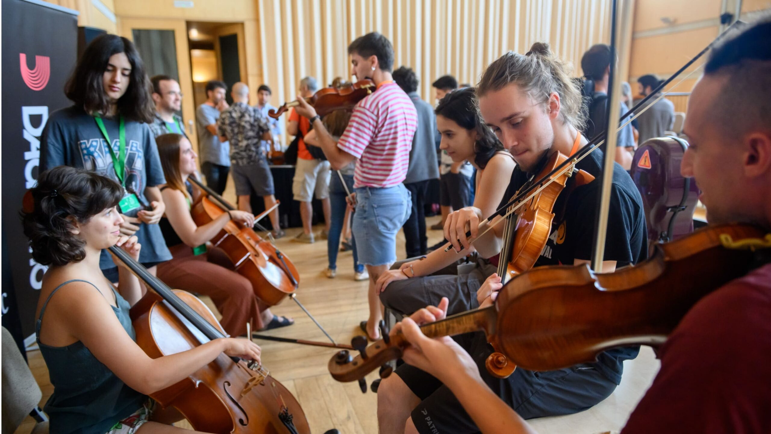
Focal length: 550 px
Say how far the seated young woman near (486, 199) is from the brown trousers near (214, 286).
1.30 m
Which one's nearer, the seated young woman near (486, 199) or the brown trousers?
The seated young woman
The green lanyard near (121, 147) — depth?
2.22 m
